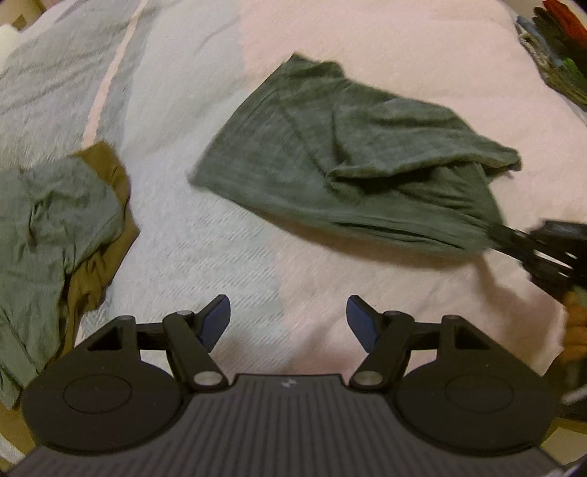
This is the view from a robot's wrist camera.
Who's farther from the camera here, the point at [398, 248] or the point at [467, 332]?
The point at [398, 248]
In this picture, how far from the camera is the point at [92, 208]? Report lengths in cm. No need to be exact. Say it as you would aloud.
Twenty-eight centimetres
Based on this photo, what's the distance between the point at [290, 185] and the point at [92, 208]? Report lengths in cm. No need to be exact. Say it as you would aloud.
Twenty-five centimetres
Could you estimate how far the point at [271, 160] is from the camera? Report lengths in cm. No need to be exact. Say it as you would aloud.
Thirty-three centimetres
